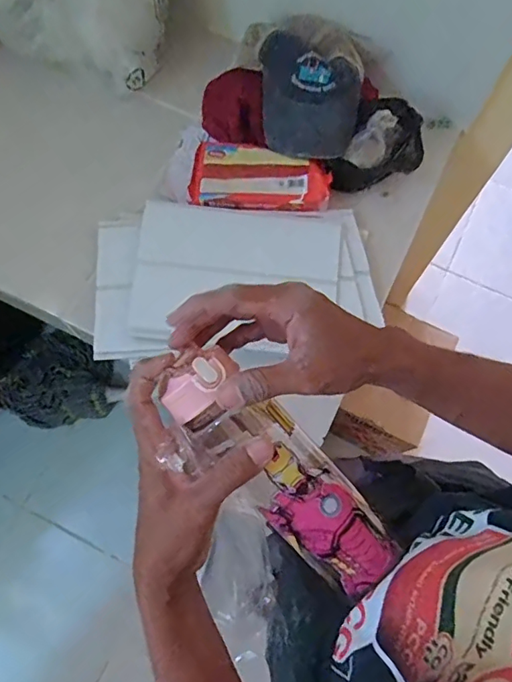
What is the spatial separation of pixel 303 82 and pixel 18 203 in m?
0.44

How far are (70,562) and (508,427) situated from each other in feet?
4.56

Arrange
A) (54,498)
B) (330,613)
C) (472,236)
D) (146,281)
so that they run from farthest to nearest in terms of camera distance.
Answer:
(472,236) > (54,498) > (146,281) > (330,613)

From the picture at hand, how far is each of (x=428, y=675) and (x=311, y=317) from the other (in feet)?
0.74

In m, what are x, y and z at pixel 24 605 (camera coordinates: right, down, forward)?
(-0.643, 0.736, 1.415)

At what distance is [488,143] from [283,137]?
41.8 centimetres

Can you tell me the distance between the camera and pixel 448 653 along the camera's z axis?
295mm

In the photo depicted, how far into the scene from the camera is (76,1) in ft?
2.24

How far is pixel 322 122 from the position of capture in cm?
73.2

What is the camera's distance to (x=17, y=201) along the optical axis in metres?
0.74

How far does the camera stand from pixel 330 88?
71.4cm

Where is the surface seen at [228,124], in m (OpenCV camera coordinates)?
(-0.042, -0.331, 0.781)

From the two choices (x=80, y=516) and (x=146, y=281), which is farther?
(x=80, y=516)

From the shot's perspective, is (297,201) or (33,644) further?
(33,644)

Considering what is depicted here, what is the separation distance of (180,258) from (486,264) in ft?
3.93

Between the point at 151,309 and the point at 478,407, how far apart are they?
1.455 feet

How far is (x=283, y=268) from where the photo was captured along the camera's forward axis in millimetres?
716

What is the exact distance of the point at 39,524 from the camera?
140.7 centimetres

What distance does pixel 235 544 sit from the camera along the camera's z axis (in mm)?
542

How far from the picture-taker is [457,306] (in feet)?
5.34

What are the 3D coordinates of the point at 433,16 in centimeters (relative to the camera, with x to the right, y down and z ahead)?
(27.9, -50.9, 79.9)

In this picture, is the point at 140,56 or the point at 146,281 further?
the point at 140,56

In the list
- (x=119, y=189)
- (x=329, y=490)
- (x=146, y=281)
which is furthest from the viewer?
(x=119, y=189)
